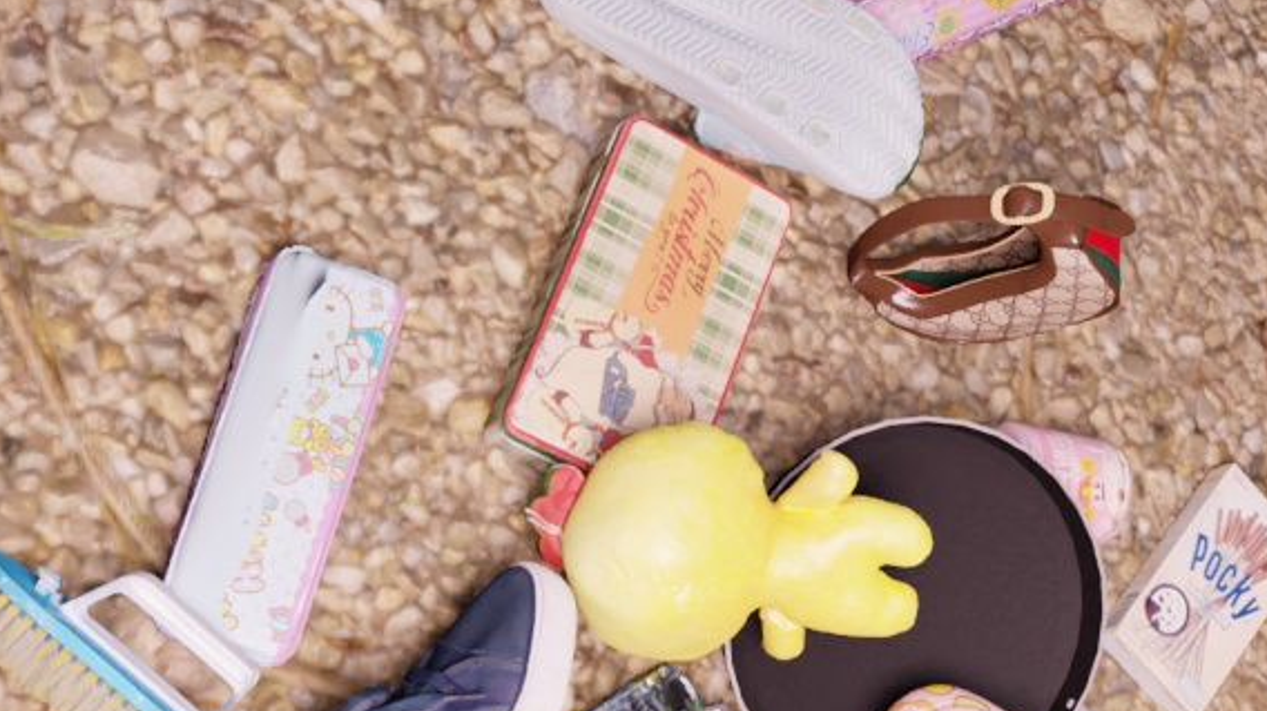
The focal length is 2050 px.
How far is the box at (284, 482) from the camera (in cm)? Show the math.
Endpoints: (342, 263), (223, 636)
Actual size ≈ 19.9 cm
Size in the image = √((342 - 223)² + (636 - 263)²) = 392 px
Distance from the camera = focal length × actual size / size in the image = 2050 × 19.9 / 392 = 104.1 cm
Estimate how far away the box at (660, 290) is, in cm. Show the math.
Endpoints: (711, 151), (583, 467)
Actual size ≈ 18.9 cm
Size in the image = √((711 - 583)² + (467 - 151)²) = 341 px
Distance from the camera = focal length × actual size / size in the image = 2050 × 18.9 / 341 = 113.6 cm
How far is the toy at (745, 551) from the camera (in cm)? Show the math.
Endpoints: (541, 546), (934, 538)
Actual size ≈ 20.4 cm
Size in the image = √((934 - 541)² + (546 - 538)²) = 393 px
Distance from the camera = focal length × actual size / size in the image = 2050 × 20.4 / 393 = 106.4 cm
